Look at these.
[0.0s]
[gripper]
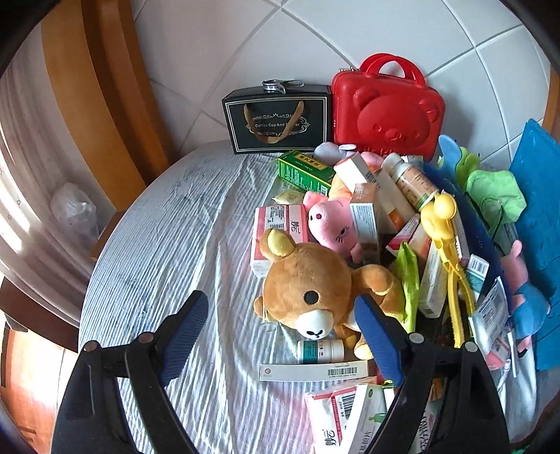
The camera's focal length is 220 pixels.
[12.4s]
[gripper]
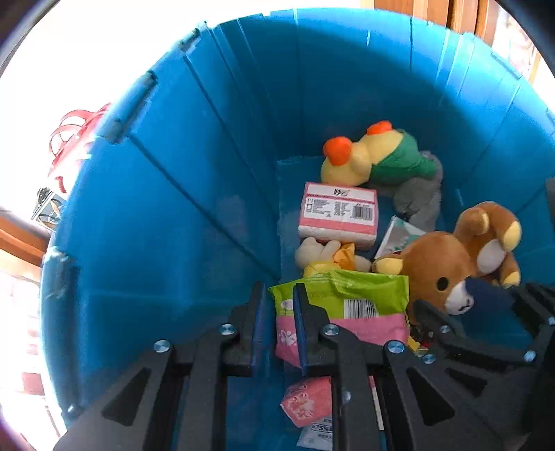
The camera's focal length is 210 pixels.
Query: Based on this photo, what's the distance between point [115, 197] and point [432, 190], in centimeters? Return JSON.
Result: {"result_cm": 37.7}
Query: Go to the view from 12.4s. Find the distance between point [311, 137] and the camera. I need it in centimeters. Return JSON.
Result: {"result_cm": 32.2}
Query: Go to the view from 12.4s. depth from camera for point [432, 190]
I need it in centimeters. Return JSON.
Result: {"result_cm": 27.0}
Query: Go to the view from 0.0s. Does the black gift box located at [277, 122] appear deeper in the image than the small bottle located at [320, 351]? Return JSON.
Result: {"result": true}
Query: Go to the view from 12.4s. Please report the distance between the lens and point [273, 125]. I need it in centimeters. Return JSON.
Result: {"result_cm": 29.9}
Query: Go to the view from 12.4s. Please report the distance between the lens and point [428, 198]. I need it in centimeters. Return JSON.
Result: {"result_cm": 27.3}
